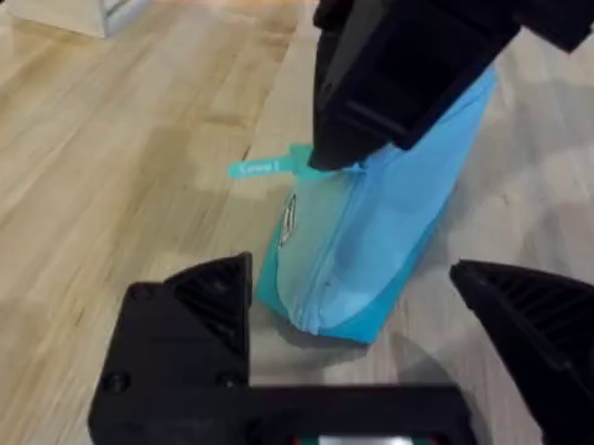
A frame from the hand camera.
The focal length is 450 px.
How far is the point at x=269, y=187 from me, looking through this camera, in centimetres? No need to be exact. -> 34cm
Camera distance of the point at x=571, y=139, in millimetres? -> 439mm
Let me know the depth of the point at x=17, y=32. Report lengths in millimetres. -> 435mm
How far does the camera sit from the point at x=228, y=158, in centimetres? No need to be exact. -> 36cm
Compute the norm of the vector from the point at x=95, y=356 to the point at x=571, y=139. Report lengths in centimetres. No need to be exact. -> 44cm
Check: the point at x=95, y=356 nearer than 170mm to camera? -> No
